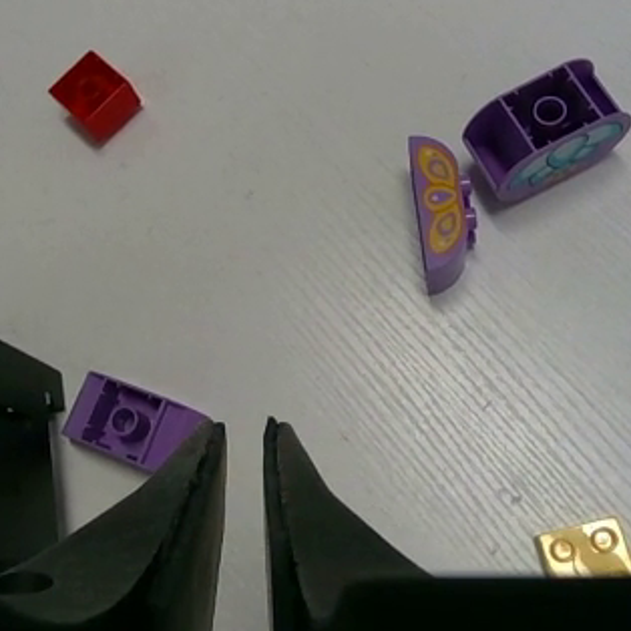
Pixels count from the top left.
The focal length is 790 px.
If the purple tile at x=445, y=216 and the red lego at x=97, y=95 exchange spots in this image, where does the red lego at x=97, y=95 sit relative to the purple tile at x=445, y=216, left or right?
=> right
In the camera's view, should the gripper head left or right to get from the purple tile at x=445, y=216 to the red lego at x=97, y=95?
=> left
